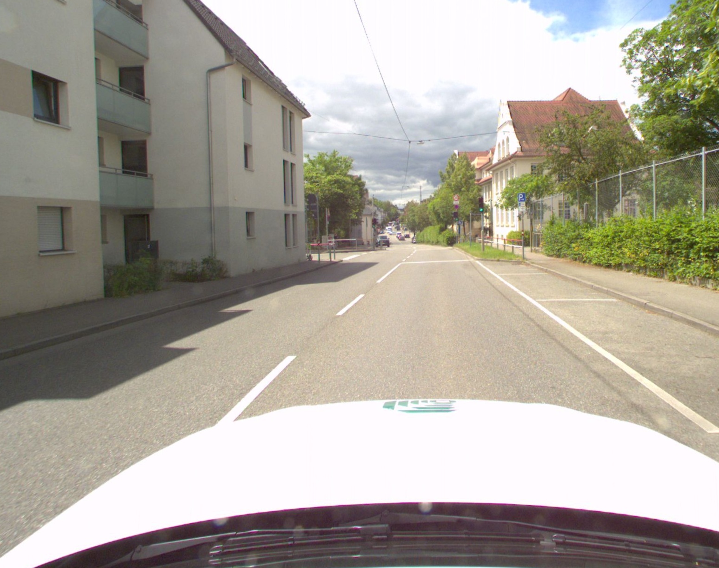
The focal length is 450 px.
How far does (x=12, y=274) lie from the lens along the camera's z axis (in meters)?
9.94

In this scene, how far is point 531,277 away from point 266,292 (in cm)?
863

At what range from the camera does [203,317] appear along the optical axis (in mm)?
9827

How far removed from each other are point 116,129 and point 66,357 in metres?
12.8

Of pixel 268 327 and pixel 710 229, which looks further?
pixel 710 229

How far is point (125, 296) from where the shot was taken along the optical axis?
12.4 metres

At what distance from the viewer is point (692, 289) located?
9325 millimetres

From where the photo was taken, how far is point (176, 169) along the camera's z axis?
17.9 metres

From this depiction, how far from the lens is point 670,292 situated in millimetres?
9151

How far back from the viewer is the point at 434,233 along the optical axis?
57349 mm

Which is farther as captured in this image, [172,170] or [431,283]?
[172,170]

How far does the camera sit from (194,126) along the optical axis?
17.1 meters

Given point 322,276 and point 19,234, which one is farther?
point 322,276

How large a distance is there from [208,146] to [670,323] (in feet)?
53.3

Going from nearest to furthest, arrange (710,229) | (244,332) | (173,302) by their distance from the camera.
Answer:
(244,332) → (710,229) → (173,302)

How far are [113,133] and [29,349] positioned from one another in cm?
1277

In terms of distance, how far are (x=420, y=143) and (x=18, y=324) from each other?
2907 centimetres

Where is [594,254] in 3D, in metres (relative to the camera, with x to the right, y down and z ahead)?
(8.91, -1.08, 16.12)

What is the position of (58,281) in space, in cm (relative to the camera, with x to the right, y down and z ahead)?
(-659, -15, 1099)

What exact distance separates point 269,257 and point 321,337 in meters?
15.6

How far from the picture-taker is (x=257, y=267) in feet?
67.4

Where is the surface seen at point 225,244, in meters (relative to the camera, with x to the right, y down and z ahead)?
(-5.02, -1.56, 17.94)

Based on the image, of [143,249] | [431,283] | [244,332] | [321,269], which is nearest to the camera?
[244,332]
